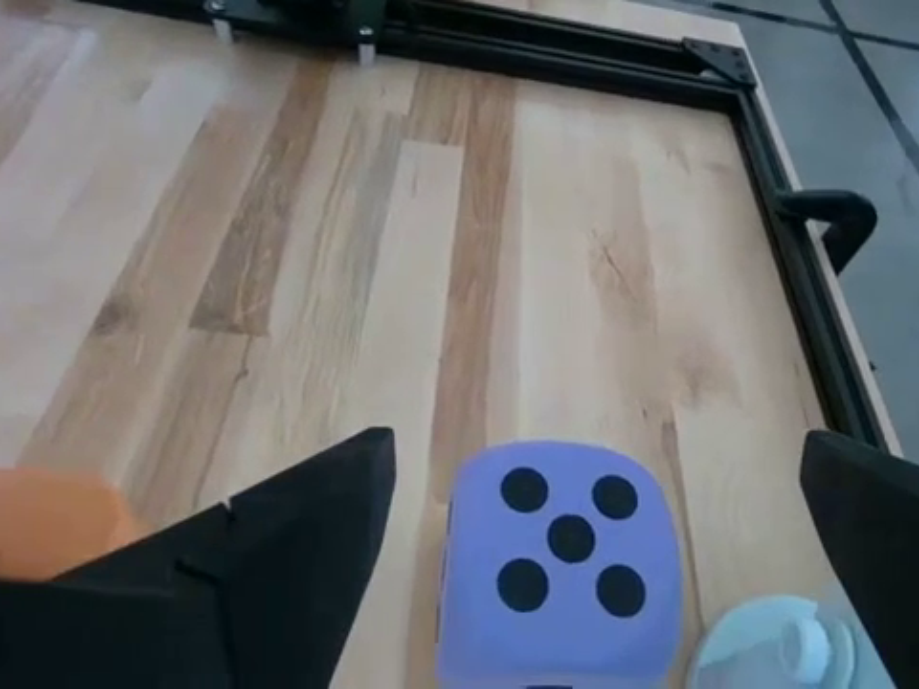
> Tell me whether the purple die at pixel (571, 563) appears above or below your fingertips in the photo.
Below.
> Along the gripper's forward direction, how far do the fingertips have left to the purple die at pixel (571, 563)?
73 mm.
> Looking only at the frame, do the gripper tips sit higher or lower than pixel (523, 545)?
Higher.
